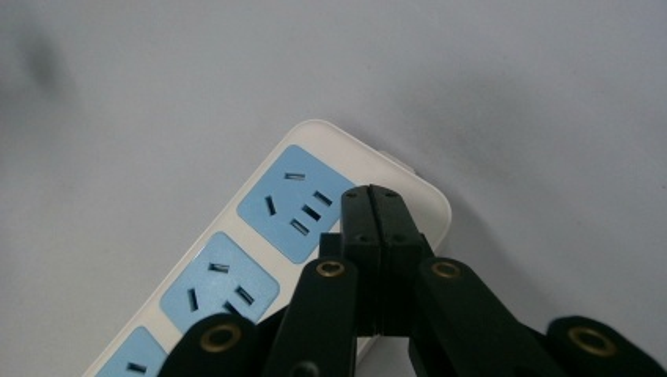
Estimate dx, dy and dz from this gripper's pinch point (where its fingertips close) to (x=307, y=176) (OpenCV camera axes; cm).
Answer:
(-1.8, -1.1, 1.3)

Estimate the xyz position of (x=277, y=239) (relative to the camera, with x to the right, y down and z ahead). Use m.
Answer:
(-0.019, 0.018, 0.120)

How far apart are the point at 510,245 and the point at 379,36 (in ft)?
0.39

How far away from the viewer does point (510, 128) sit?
14.5 centimetres

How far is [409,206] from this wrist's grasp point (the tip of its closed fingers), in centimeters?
1.7

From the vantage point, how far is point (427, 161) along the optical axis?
14.8 cm

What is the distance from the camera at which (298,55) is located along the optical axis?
186 mm

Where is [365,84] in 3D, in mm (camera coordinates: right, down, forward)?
(16, -52, 169)

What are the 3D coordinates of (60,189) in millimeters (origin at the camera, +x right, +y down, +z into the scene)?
(-156, 1, 194)

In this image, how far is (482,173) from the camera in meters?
0.14

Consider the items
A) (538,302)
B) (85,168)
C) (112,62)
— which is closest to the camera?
(538,302)

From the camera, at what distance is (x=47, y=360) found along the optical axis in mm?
158

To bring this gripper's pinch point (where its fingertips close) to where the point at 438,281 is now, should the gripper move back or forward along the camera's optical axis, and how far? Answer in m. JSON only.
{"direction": "back", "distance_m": 0.048}

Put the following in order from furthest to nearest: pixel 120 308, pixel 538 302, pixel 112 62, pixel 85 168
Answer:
pixel 112 62
pixel 85 168
pixel 120 308
pixel 538 302

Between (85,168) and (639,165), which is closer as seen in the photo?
(639,165)

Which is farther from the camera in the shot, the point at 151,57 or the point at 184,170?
the point at 151,57

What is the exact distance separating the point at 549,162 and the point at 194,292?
14.5cm

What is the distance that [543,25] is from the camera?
0.16 meters

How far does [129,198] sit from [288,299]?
0.12m

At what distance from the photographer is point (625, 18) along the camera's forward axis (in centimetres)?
14.9

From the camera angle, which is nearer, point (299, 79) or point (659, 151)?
point (659, 151)

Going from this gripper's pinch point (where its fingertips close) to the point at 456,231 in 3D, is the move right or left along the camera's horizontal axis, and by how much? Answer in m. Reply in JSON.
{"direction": "right", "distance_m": 0.040}

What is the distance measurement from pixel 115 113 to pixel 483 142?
0.672ft

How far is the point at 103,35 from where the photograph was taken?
0.23 m

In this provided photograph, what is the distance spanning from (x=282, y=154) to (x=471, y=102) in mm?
88

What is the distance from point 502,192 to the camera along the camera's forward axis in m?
0.14

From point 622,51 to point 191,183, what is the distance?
0.670ft
